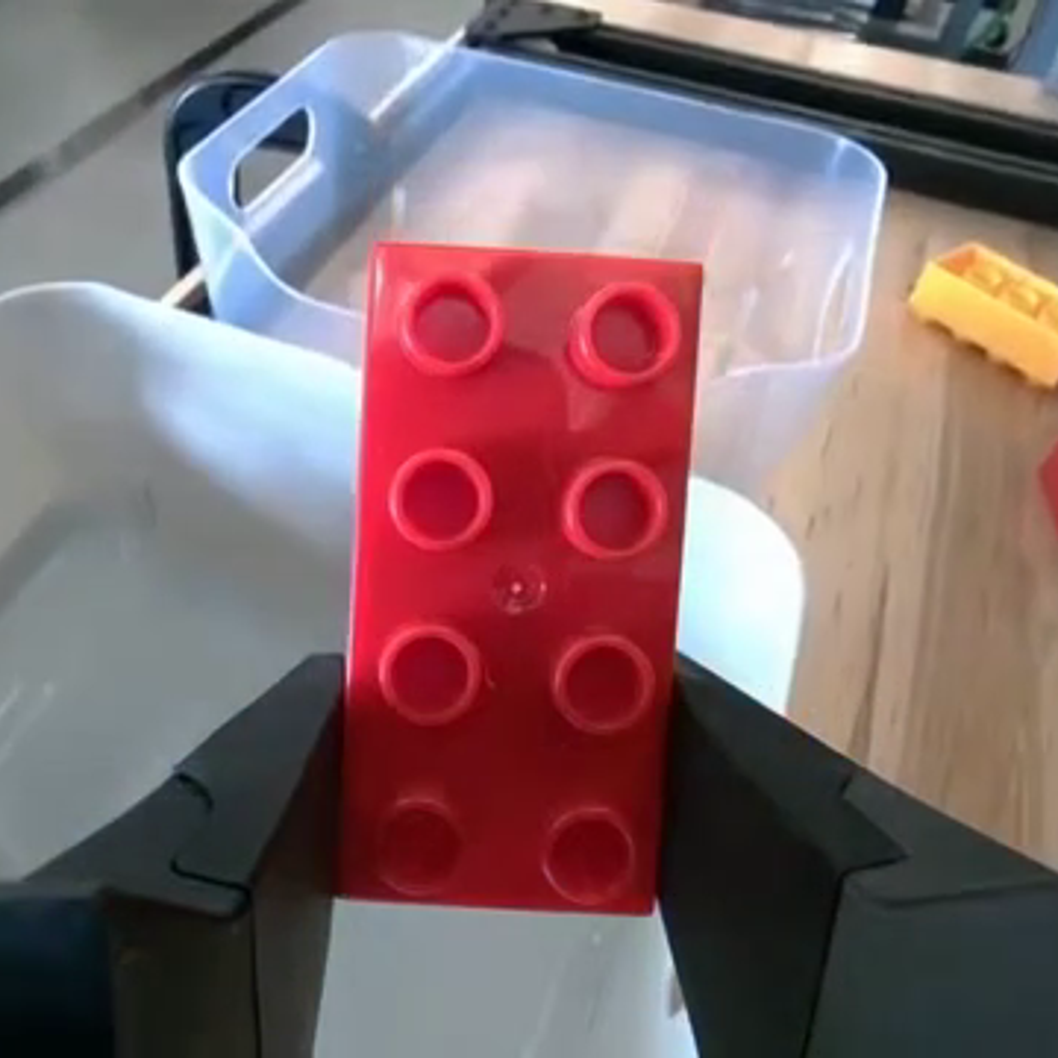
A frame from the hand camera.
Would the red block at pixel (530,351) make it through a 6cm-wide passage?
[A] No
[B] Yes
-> [B]
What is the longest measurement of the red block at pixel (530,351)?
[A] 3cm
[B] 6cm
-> [B]
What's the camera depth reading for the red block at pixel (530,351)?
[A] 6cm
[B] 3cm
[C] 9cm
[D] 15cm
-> [C]
